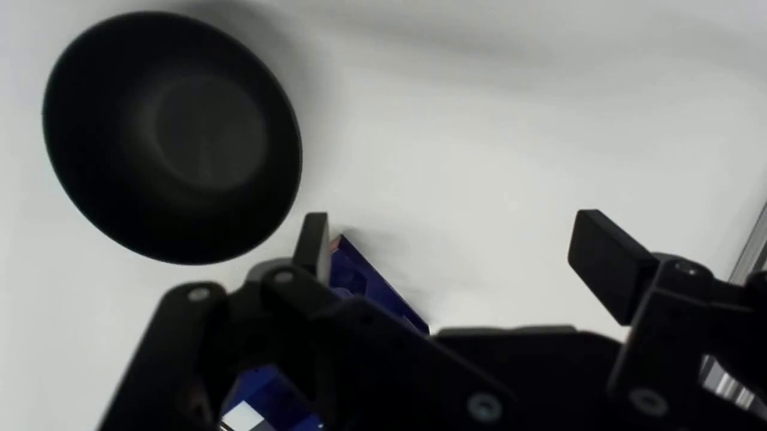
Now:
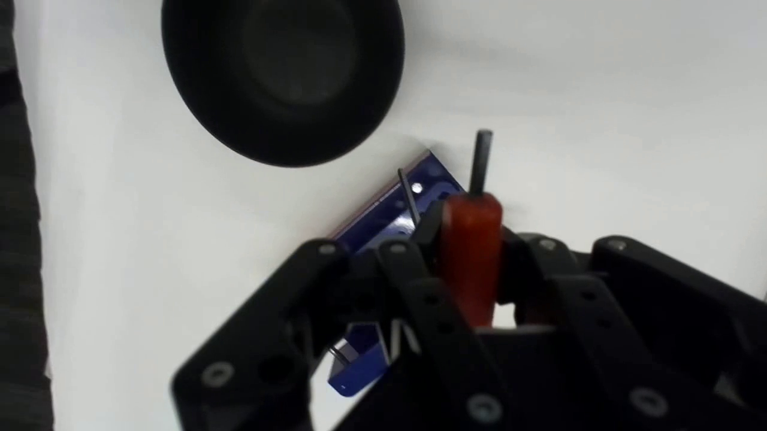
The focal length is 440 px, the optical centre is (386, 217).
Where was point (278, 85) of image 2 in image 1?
[186, 170]
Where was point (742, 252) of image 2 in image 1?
hidden
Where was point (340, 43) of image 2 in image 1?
[250, 129]
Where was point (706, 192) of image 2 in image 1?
hidden
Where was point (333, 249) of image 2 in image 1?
on the gripper
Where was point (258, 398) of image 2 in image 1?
on the gripper
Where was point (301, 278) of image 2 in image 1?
on the gripper
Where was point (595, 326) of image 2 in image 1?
on the gripper
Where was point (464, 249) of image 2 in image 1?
moved
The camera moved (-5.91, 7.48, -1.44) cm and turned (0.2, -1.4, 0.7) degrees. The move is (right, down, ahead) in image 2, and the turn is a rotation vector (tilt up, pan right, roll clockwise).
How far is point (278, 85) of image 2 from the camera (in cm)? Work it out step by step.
Match in image 1: (186, 170)
Lens distortion: small
Without the rotation = (186, 170) rotated by (-0.2, 1.4, -0.7) degrees = (198, 174)
Disparity in y = 174 - 85 = 89 px
Pixels from centre = 174 - 217 = -43 px
Depth = (focal length * move down - pixels from centre * move ahead) / disparity = (440 * 7.48 - (-43) * (-1.44)) / 89 = (3291.2 - 61.92) / 89 = 3229.28 / 89 = 36.3 cm
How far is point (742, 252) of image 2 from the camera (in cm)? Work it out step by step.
Match in image 1: hidden, so can't triangulate
Depth by eye: about 41.3 cm
